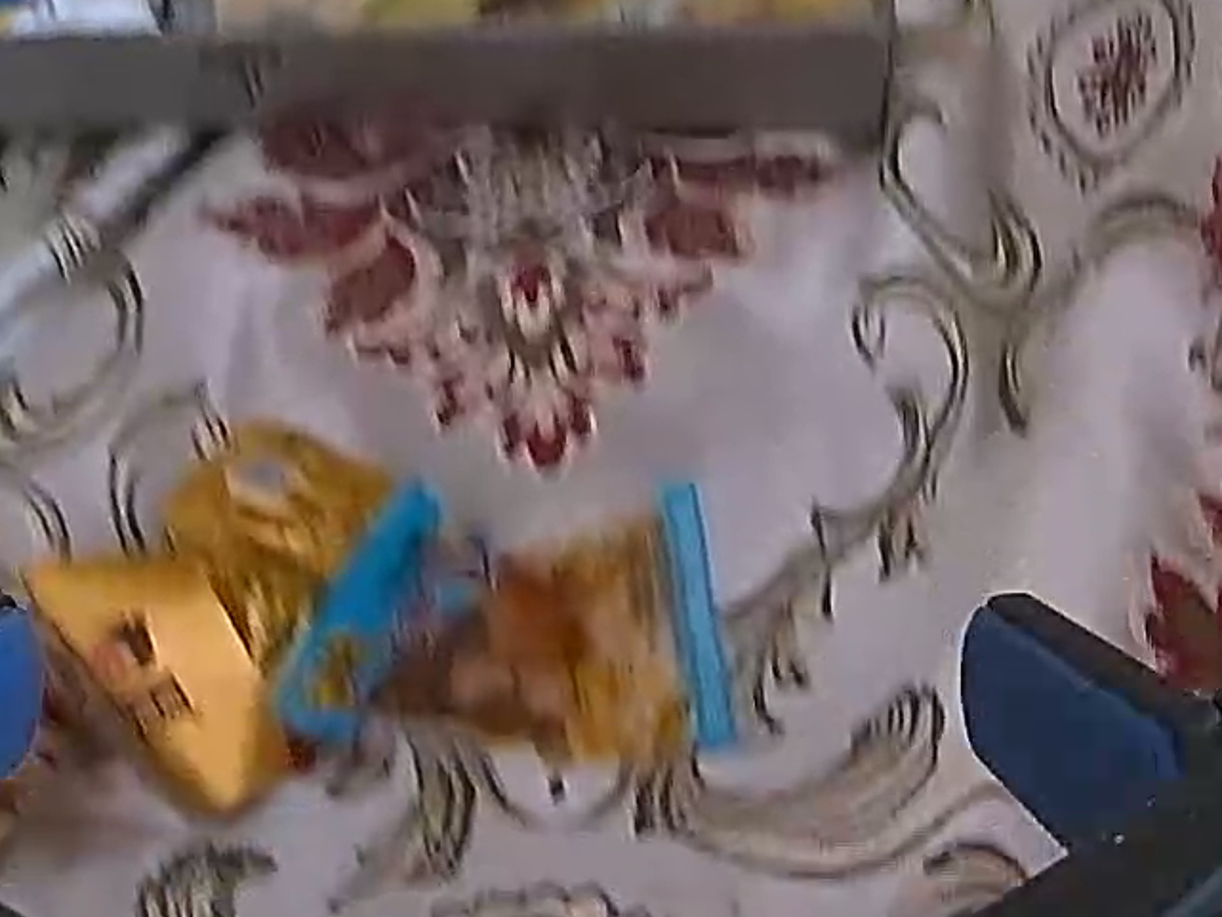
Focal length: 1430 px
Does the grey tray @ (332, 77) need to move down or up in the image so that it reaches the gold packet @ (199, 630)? Down
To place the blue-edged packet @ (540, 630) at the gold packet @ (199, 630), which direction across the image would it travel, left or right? Left
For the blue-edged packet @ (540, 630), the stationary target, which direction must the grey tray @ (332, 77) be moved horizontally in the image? Right
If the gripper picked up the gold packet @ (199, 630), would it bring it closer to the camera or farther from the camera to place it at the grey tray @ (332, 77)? Farther
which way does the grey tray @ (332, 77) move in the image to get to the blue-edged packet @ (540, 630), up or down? Down
